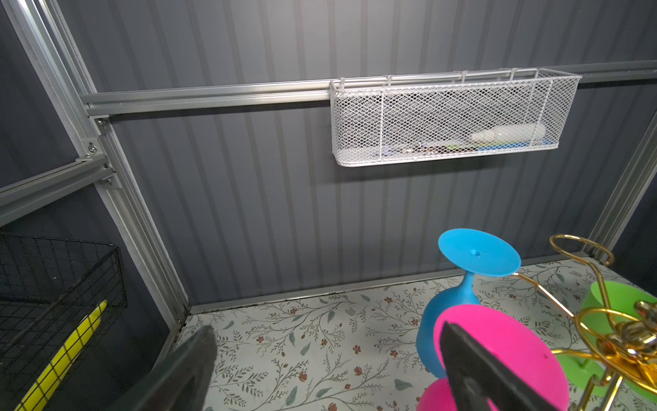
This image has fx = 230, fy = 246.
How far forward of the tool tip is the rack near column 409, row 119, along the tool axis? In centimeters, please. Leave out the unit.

33.6

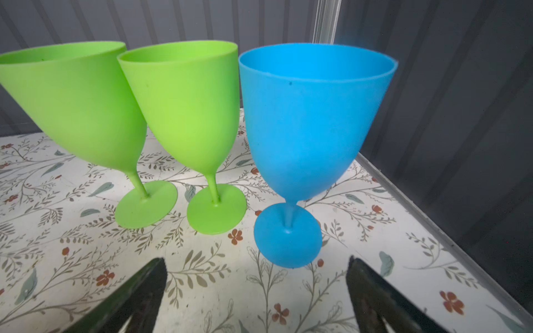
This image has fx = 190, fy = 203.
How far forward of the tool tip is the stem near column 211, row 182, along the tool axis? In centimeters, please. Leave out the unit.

11.2

